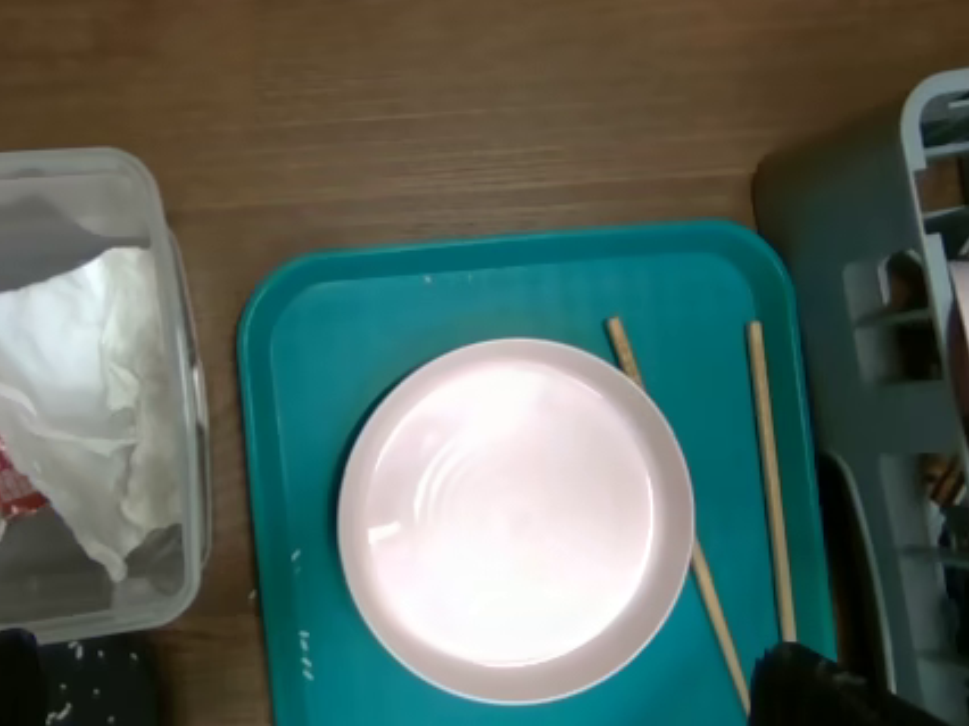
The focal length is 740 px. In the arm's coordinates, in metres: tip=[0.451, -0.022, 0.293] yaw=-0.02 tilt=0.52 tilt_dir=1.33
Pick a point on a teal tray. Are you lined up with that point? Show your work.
Teal tray: at (299, 454)
Going straight down, the gripper lands at: (330, 500)
Error right in the image ≈ -0.015 m
Error up in the image ≈ 0.025 m
Image right, in the arm's axes = (cos(yaw), sin(yaw)) = (cos(-0.02), sin(-0.02)) = (1.000, -0.020)
Image up, in the arm's axes = (-sin(yaw), cos(yaw)) = (0.020, 1.000)
Move = error right × image right + error up × image up = -0.015 × (1.000, -0.020) + 0.025 × (0.020, 1.000) = (-0.014, 0.025) m
Target = tip + move = (0.451, -0.022) + (-0.014, 0.025) = (0.437, 0.003) m
Distance to move = √((-0.014)² + 0.025²) = 0.029 m
Lined up (within 0.02 m)? 0.029 ≥ 0.02, so no
